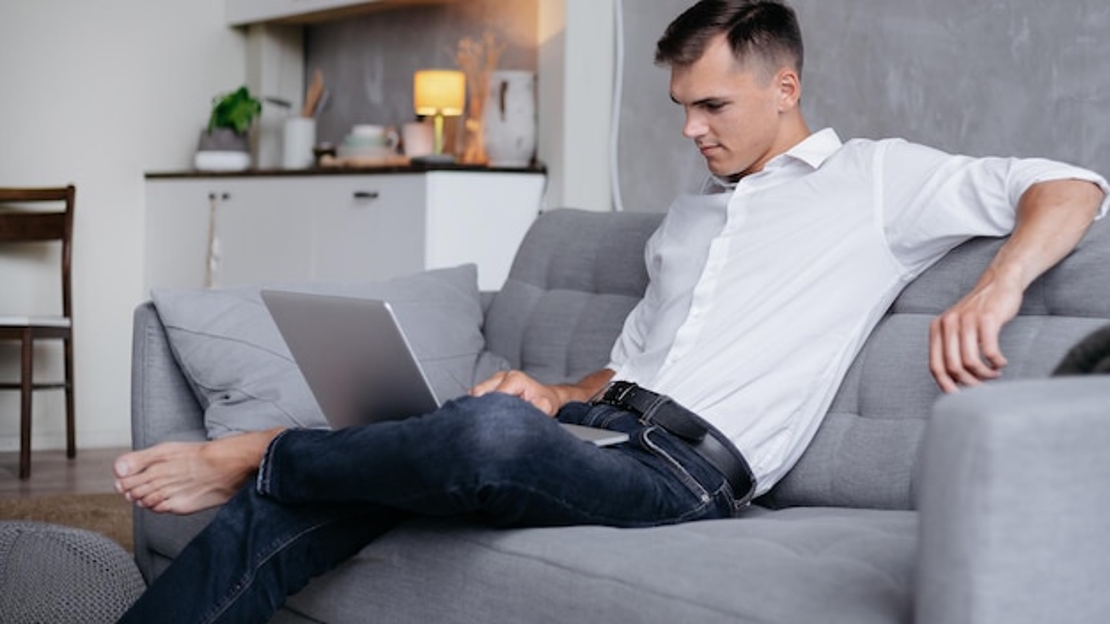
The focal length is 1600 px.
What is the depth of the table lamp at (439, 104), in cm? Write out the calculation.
Opposite edges: (439, 69), (439, 156)
True span ≈ 26.8 cm
Apparent span = 156 - 69 = 87 px
Depth = focal length * true span / apparent span = 1600 * 26.8 / 87 = 492.9 cm
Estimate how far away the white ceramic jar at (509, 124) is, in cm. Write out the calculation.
Opposite edges: (509, 70), (509, 167)
True span ≈ 28.7 cm
Apparent span = 167 - 70 = 97 px
Depth = focal length * true span / apparent span = 1600 * 28.7 / 97 = 473.4 cm
